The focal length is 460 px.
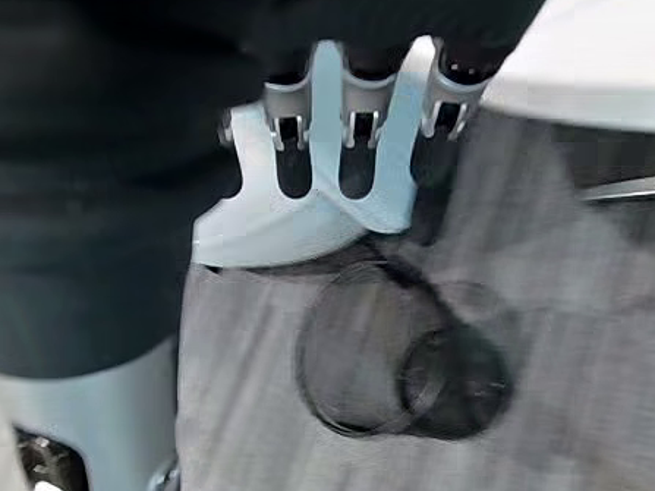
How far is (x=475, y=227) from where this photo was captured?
79.5 centimetres

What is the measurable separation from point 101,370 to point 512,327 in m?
0.710

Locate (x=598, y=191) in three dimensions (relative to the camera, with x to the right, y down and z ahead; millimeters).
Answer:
(383, -74, 714)

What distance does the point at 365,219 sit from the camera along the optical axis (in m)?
0.681

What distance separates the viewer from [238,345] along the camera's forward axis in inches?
38.86

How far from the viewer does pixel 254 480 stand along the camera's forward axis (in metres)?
0.824

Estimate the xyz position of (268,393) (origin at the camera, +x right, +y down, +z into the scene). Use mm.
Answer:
(-115, 297, 889)

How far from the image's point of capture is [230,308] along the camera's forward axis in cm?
105.1

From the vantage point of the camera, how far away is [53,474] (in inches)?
2.59

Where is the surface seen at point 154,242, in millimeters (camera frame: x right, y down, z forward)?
(-21, 0, 55)

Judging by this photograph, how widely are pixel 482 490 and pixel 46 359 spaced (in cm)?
69.4

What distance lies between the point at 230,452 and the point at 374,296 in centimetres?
42.9

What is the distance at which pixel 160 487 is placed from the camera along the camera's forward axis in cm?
8.1

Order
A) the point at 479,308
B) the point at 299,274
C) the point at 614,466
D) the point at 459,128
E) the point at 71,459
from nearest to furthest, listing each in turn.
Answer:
1. the point at 71,459
2. the point at 459,128
3. the point at 614,466
4. the point at 479,308
5. the point at 299,274

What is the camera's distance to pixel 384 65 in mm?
102

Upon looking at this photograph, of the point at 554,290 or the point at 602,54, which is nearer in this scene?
the point at 602,54

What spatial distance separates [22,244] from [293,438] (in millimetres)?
848

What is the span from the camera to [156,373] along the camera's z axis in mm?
69

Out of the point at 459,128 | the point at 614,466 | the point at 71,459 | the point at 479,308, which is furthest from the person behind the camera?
the point at 479,308

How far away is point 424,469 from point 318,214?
40.5cm

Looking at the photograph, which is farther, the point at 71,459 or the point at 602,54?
the point at 602,54

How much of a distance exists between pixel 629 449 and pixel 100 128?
693 millimetres

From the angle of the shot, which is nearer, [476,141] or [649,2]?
[649,2]
